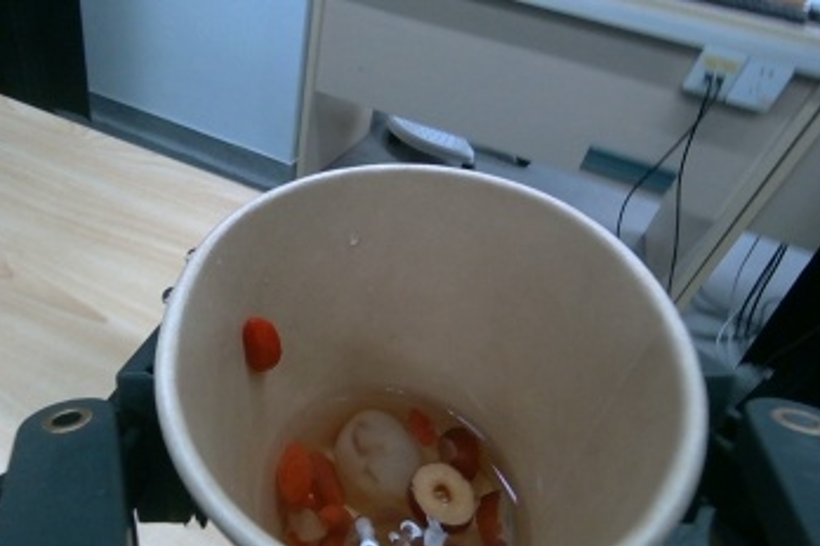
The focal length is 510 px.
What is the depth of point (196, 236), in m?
0.374
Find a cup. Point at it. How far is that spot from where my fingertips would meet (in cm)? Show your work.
Where the fingertips would meet: at (394, 321), depth ≈ 11.2 cm
Cup: at (448, 293), depth ≈ 11.8 cm
Ahead = object depth − fingertip depth = 11.8 − 11.2 = 0.6 cm
Right of the fingertips ≈ 1.3 cm
Down from the fingertips ≈ -0.6 cm
Distance = √(ahead² + right² + down²) = √(0.6² + 1.3² + (-0.6)²) = 1.6 cm
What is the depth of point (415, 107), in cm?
139.5
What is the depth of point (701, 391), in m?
0.067
